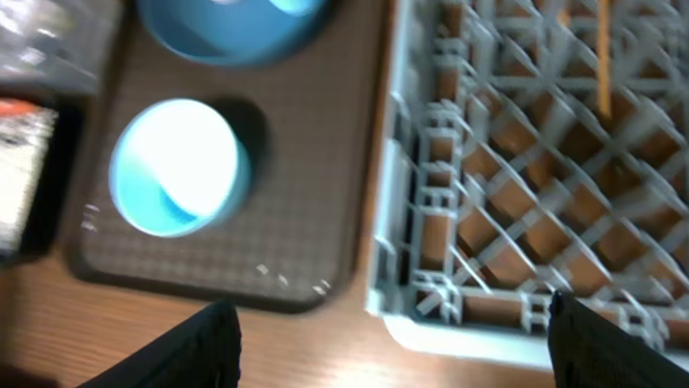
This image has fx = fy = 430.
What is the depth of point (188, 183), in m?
0.406
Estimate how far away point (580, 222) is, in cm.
32.9
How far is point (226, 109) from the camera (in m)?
0.419
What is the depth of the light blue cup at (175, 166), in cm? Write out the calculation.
Real size ≈ 12.4 cm
Opposite edges: (111, 192), (239, 142)
Size in the image = √((239 - 111)² + (192 - 142)²) = 137 px
Distance = focal length × real size / size in the image = 430 × 12.4 / 137 = 38.9 cm
